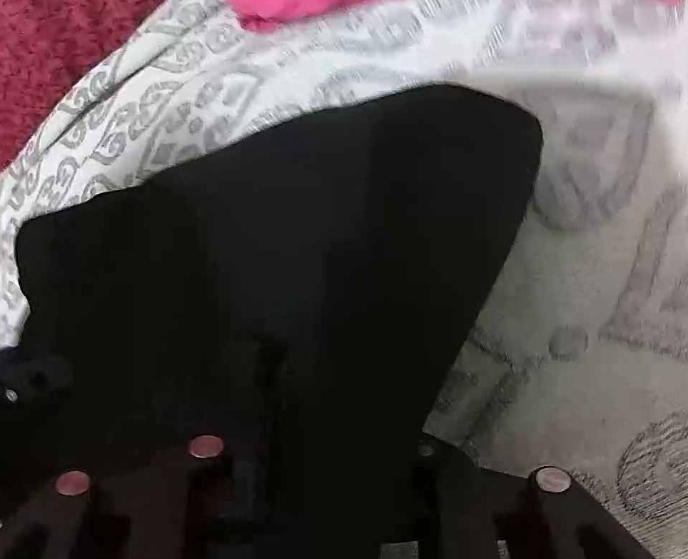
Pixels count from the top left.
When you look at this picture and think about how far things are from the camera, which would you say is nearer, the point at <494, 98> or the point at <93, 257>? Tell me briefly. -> the point at <494, 98>
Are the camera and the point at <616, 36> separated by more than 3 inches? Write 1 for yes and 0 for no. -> 1
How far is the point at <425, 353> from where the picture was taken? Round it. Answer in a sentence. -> The point at <425, 353> sits about 4 inches away.
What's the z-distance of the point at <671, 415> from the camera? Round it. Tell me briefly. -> Maybe 3 inches.
